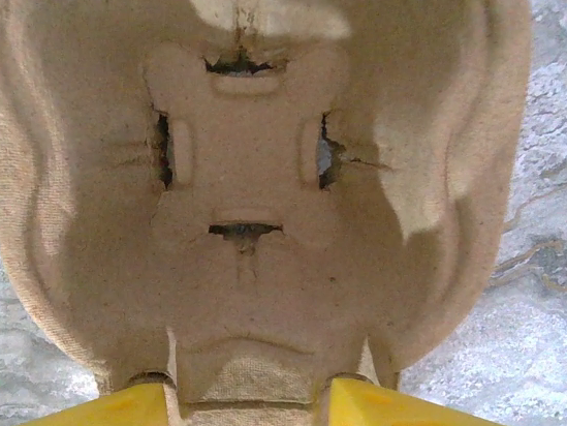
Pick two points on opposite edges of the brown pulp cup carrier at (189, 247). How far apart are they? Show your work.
True size ≈ 9.5 cm
Opposite edges: (0, 247), (497, 247)
Size in pixels = 497 − 0 = 497 px
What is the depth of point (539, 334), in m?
0.156
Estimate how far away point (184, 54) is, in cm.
9.6
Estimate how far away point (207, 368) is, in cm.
8.5
